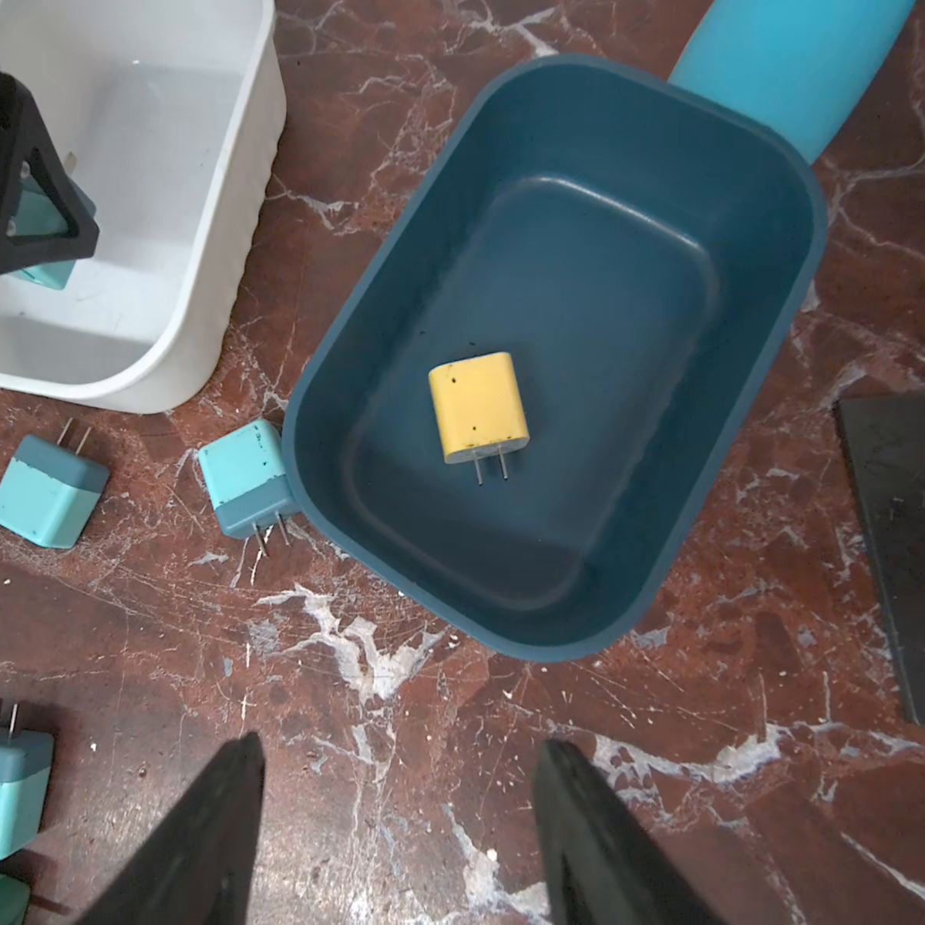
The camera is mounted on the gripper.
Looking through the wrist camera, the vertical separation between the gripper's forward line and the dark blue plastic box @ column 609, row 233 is 7 cm up.
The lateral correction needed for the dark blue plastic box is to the right.
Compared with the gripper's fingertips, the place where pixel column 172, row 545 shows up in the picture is higher.
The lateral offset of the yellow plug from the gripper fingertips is 4 cm right.
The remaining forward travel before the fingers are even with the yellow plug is 18 cm.
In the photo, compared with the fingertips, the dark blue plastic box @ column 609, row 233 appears higher.
